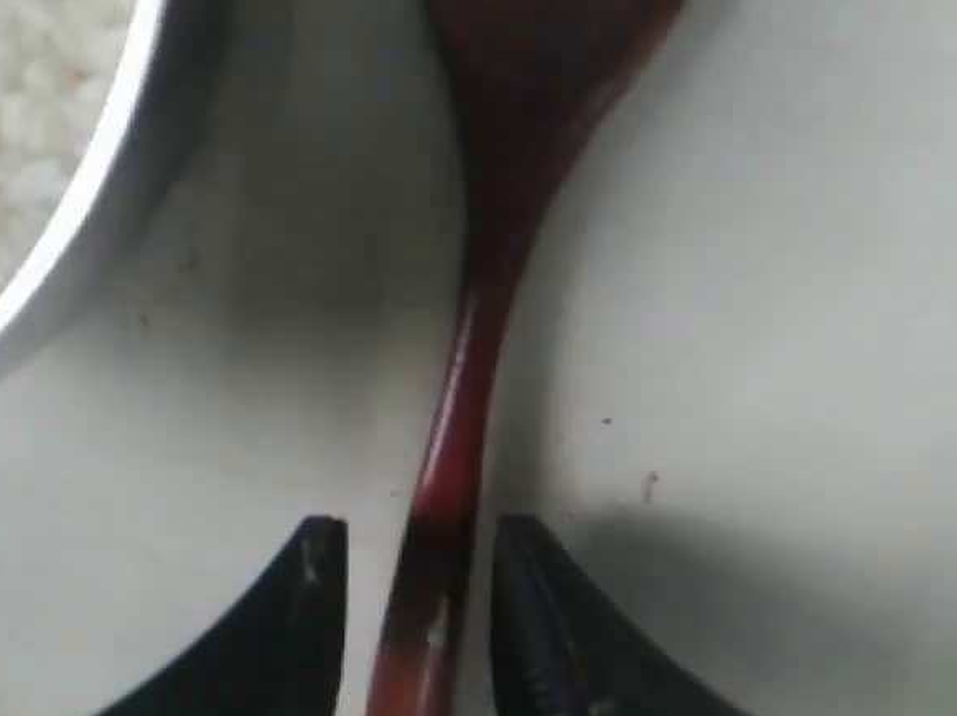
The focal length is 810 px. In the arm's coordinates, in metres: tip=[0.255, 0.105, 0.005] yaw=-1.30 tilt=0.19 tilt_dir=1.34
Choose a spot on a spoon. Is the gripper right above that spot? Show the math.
Spoon: pixel (537, 66)
Where the gripper would land: (437, 532)
Gap right in the image ≈ 0.012 m
Gap up in the image ≈ 0.072 m
Image right, in the arm's axes = (cos(yaw), sin(yaw)) = (cos(-1.30), sin(-1.30)) = (0.267, -0.964)
Image up, in the arm's axes = (-sin(yaw), cos(yaw)) = (0.964, 0.267)
Move = gap right * image right + gap up * image up = 0.012 * (0.267, -0.964) + 0.072 * (0.964, 0.267) = (0.073, 0.008) m
Target = tip + move = (0.255, 0.105) + (0.073, 0.008) = (0.328, 0.113) m
Distance to move = sqrt(0.073^2 + 0.008^2) = 0.073 m
Lined up (within 0.02 m)? 0.073 >= 0.02, so no
